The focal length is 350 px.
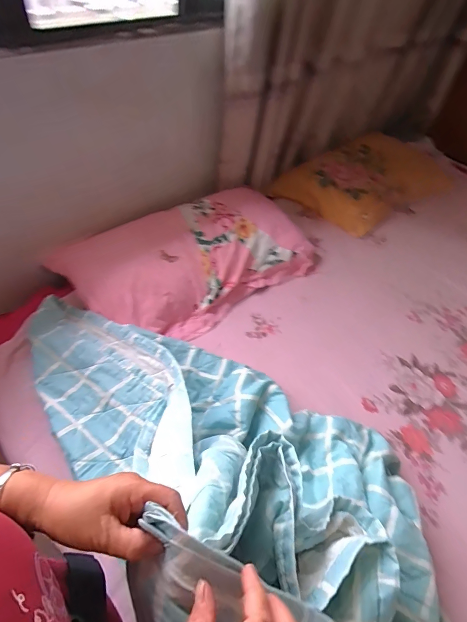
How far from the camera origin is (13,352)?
0.813 meters

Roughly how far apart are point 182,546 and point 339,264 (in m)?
0.984

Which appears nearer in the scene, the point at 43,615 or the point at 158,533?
the point at 43,615

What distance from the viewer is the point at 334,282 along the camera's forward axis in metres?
1.067

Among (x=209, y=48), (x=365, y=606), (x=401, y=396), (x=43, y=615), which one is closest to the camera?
(x=43, y=615)

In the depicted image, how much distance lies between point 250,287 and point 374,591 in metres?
0.722

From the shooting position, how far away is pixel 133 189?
137.5 centimetres

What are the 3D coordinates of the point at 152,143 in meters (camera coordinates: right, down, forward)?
(-0.274, -0.557, 1.203)

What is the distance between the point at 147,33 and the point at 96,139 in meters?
0.360

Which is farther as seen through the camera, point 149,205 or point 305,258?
point 149,205

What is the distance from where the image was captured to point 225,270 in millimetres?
958

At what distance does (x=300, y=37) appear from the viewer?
0.945 meters

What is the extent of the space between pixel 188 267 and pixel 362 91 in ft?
3.262

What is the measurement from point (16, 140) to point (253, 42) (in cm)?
60.0

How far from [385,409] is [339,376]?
12.4cm

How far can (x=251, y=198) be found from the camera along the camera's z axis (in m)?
1.168

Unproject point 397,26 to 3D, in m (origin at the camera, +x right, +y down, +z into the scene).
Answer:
(0.539, -0.934, 1.240)

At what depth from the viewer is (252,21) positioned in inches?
33.44

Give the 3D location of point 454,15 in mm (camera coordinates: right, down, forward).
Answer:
(781, -1044, 1343)

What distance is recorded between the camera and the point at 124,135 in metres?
1.107

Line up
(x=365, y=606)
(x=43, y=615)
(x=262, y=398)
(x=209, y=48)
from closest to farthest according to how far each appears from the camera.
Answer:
(x=43, y=615) → (x=365, y=606) → (x=262, y=398) → (x=209, y=48)

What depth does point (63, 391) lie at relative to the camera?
28.29 inches

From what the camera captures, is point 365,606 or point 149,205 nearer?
point 365,606
